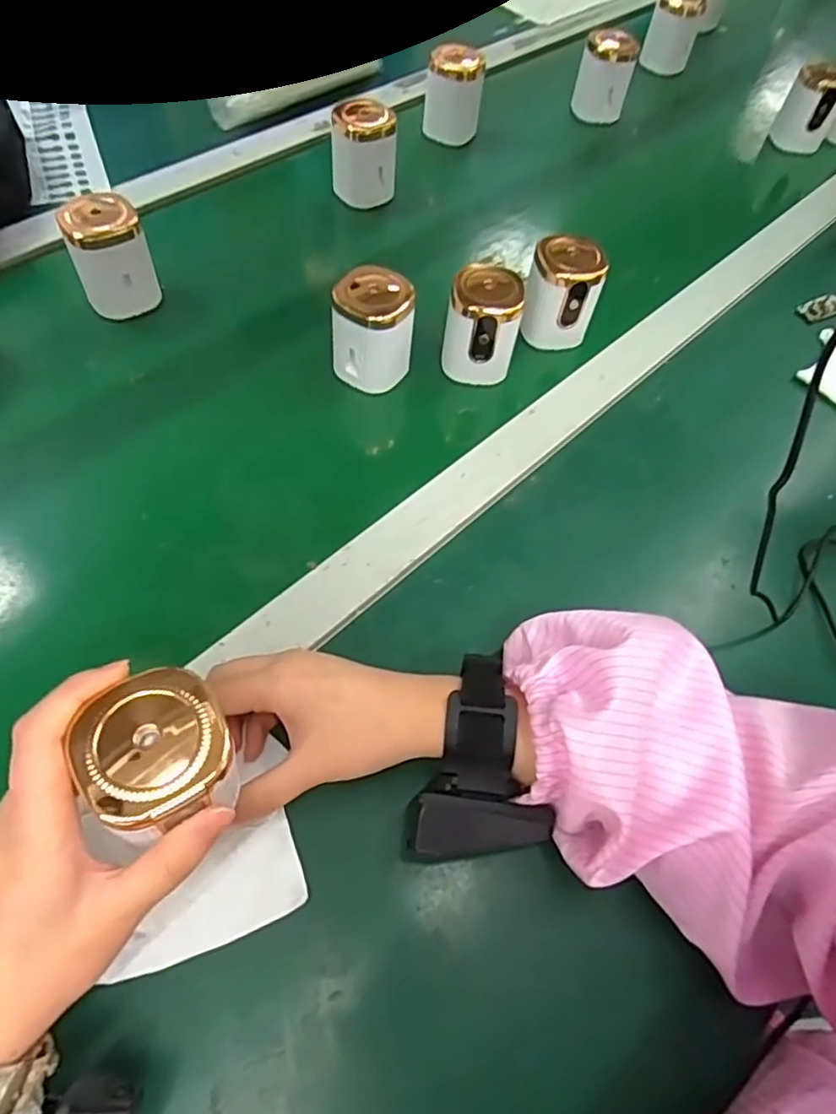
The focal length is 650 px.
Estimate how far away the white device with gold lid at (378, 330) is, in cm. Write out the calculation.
Opposite edges: (373, 265), (373, 395)
True size: about 9.9 cm
Apparent size = 395 - 265 = 130 px
Depth = focal length * true size / apparent size = 650 * 9.9 / 130 = 49.5 cm
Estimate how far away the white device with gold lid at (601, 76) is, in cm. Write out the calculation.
Opposite edges: (618, 28), (591, 125)
True size: about 11.5 cm
Apparent size = sqrt((618 - 591)^2 + (125 - 28)^2) = 101 px
Depth = focal length * true size / apparent size = 650 * 11.5 / 101 = 74.0 cm
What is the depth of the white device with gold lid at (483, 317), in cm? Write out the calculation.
Opposite edges: (492, 263), (473, 386)
True size: about 9.6 cm
Apparent size = sqrt((492 - 473)^2 + (386 - 263)^2) = 124 px
Depth = focal length * true size / apparent size = 650 * 9.6 / 124 = 50.3 cm
